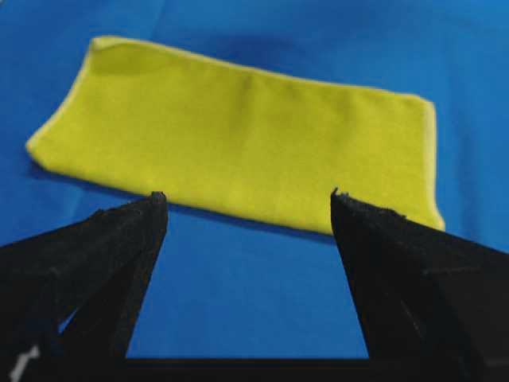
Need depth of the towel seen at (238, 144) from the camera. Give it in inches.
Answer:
14.4
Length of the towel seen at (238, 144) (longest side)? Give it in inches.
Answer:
11.1
